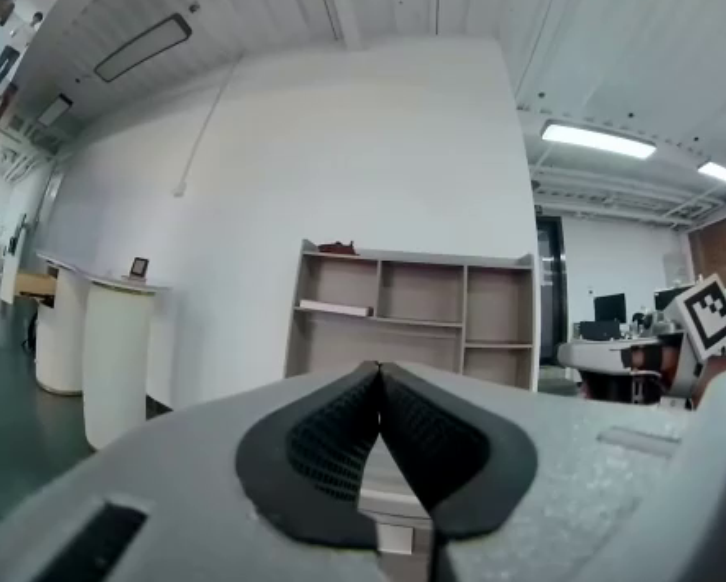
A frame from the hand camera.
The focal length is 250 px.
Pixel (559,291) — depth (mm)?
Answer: 3383 mm
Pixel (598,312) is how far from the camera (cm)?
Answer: 273.1 cm
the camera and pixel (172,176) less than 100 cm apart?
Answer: No
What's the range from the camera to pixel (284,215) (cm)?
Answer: 114.1 cm
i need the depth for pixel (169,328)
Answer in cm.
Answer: 122.1 cm
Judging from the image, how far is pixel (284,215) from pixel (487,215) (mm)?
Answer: 947 mm
